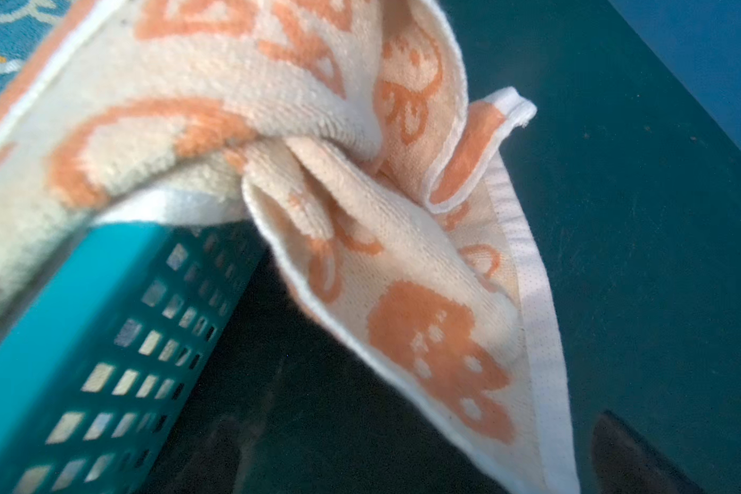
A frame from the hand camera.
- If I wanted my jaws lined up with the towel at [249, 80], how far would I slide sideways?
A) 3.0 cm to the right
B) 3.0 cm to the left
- B) 3.0 cm to the left
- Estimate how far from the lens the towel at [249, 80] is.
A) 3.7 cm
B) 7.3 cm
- B) 7.3 cm
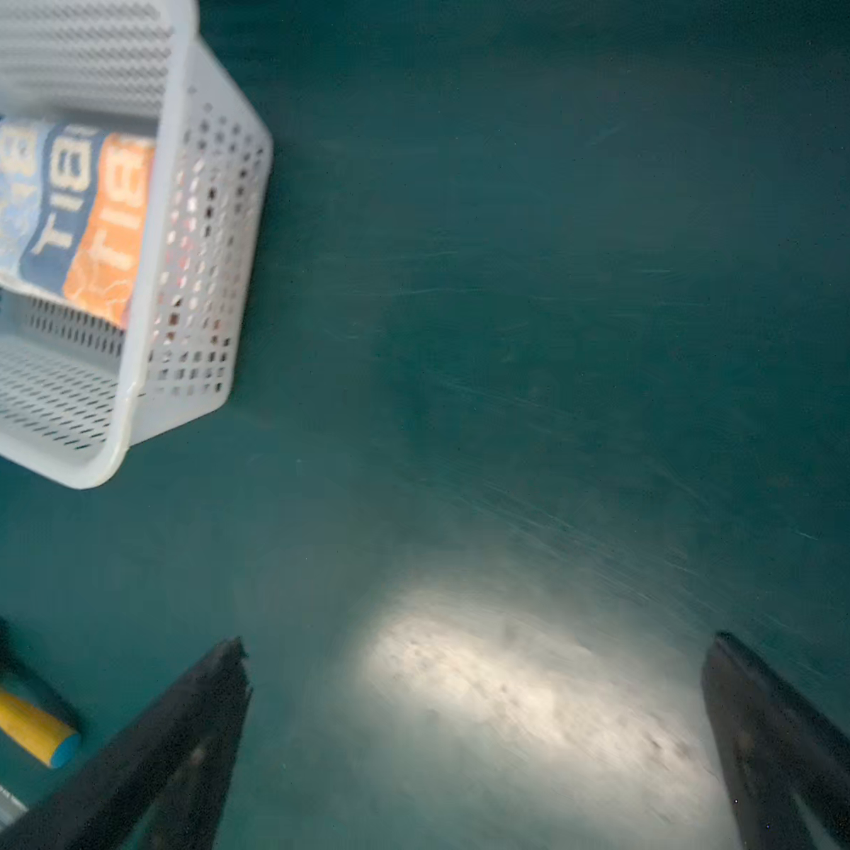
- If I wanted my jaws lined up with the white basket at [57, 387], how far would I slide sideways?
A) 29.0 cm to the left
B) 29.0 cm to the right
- A) 29.0 cm to the left
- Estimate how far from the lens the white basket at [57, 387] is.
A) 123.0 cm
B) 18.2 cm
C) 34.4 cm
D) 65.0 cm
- C) 34.4 cm
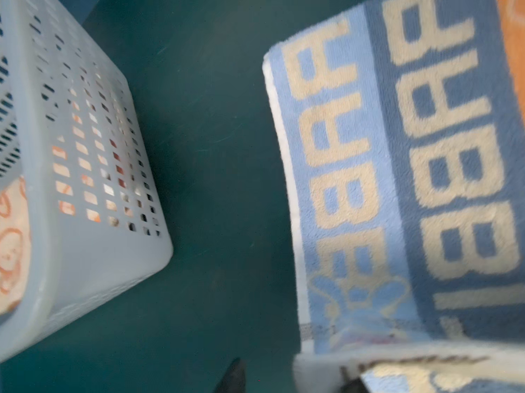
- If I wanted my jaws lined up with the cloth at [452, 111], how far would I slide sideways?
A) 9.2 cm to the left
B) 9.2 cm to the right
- B) 9.2 cm to the right
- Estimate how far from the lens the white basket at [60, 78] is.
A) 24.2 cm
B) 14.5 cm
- B) 14.5 cm
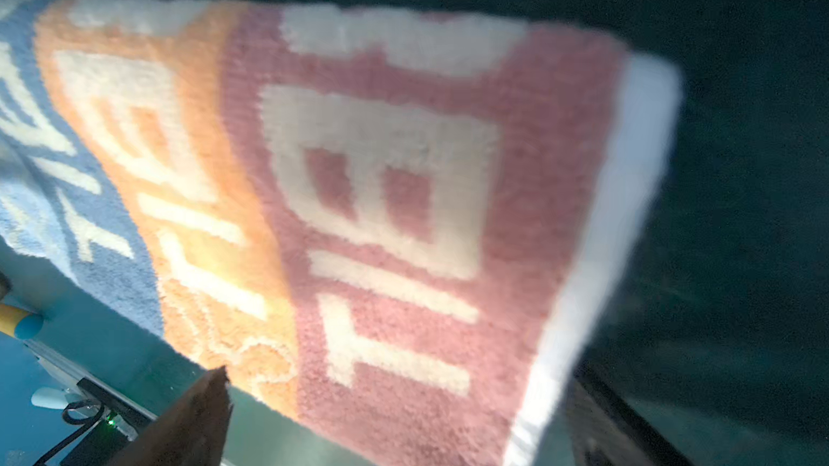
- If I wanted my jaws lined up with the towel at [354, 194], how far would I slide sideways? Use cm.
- 0.6 cm to the left
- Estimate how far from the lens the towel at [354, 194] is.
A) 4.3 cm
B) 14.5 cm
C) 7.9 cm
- C) 7.9 cm
